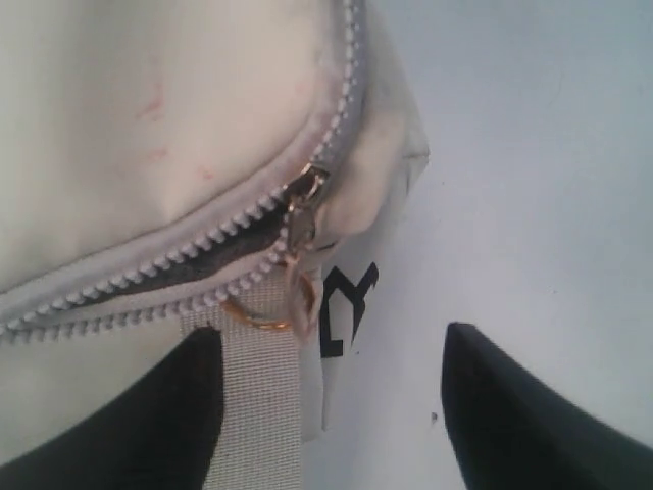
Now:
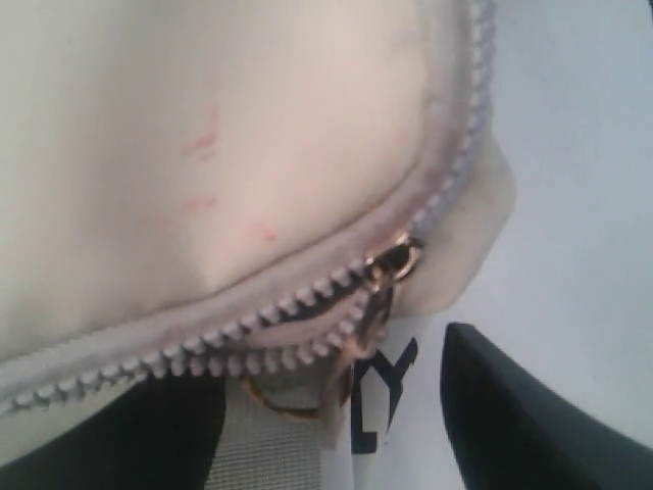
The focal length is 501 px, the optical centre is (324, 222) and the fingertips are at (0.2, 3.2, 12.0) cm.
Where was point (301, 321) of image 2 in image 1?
[246, 242]
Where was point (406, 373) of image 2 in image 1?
[368, 292]
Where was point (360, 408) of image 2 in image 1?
[328, 321]
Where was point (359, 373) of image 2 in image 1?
[327, 293]
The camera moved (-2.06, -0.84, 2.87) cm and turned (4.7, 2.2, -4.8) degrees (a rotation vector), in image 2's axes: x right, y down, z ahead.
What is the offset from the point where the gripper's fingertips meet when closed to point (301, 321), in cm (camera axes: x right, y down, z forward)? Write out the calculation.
In image 1: (246, 242)
Lens distortion: small
With the camera's turn undone = (246, 242) rotated by (-4.7, -2.2, 4.8) degrees = (222, 276)
Shift in x = 222 - 301 = -79 px
Pixels from centre = 222 - 324 = -102 px
Depth = (focal length * move right - pixels from centre * move ahead) / shift = (501 * (-2.06) - (-102) * 2.87) / (-79) = (-1032.06 - (-292.74)) / (-79) = -739.32 / (-79) = 9.4 cm
Right of the camera = (x - centre x) * depth / focal length = (301 - 324) * 9.4 / 501 = -0.4 cm
Down from the camera = (y - centre y) * depth / focal length = (321 - 222) * 9.4 / 501 = 1.9 cm
From the fingertips = (right, down, depth) - fingertips = (-0.4, 1.9, 9.4) - (0.2, 3.2, 12.0) = (-0.6, -1.3, -2.6) cm
Between the fingers? no
